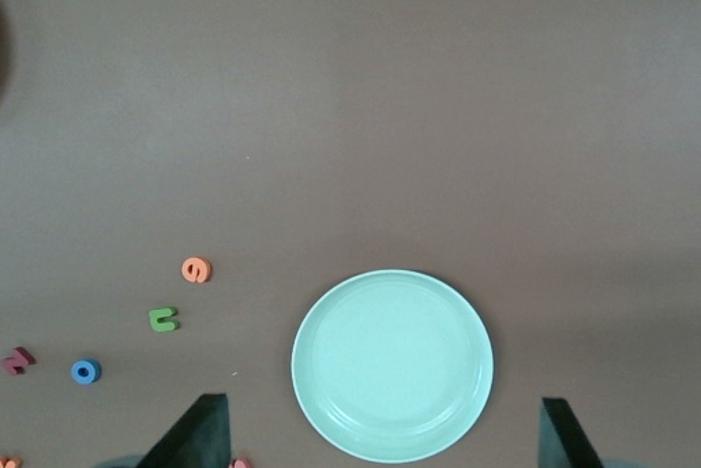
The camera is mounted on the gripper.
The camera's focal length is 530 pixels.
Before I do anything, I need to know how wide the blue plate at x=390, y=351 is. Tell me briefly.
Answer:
Approximately 7.8 inches.
